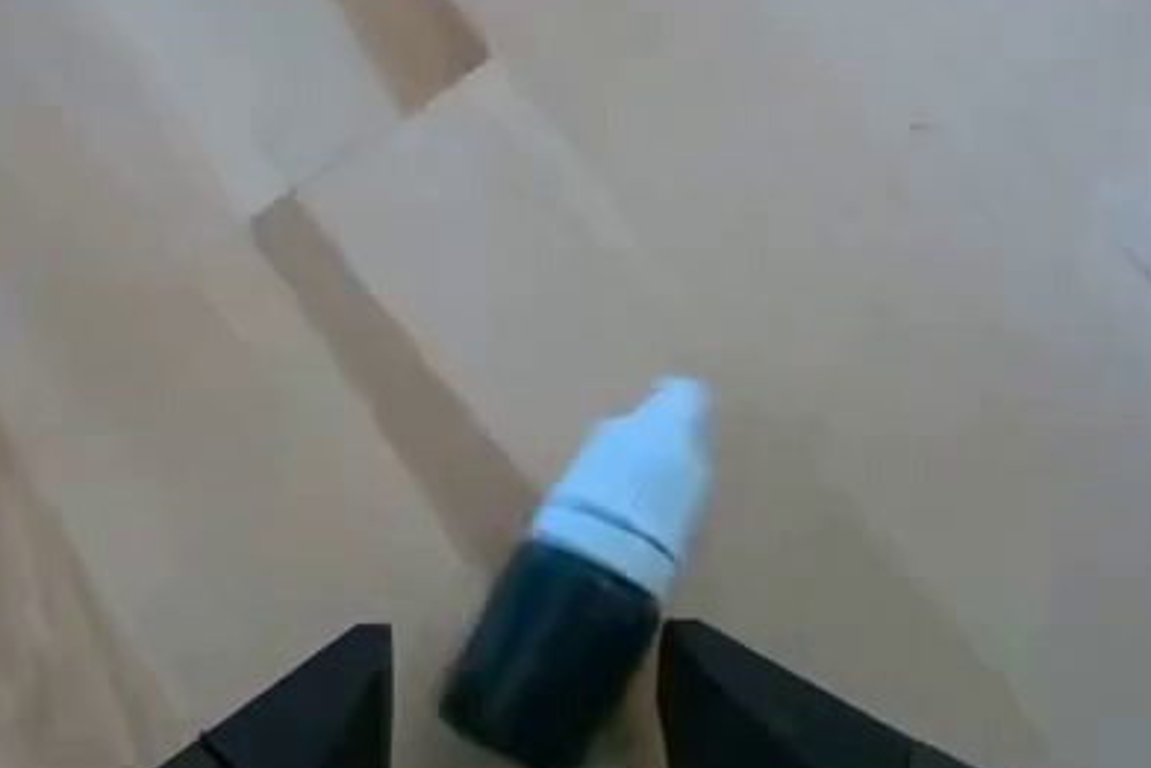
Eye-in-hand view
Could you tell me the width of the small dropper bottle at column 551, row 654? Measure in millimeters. The small dropper bottle at column 551, row 654 is roughly 16 mm across.
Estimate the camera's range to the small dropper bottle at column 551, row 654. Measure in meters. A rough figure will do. Along the camera's viewing axis, the small dropper bottle at column 551, row 654 is 0.10 m out.
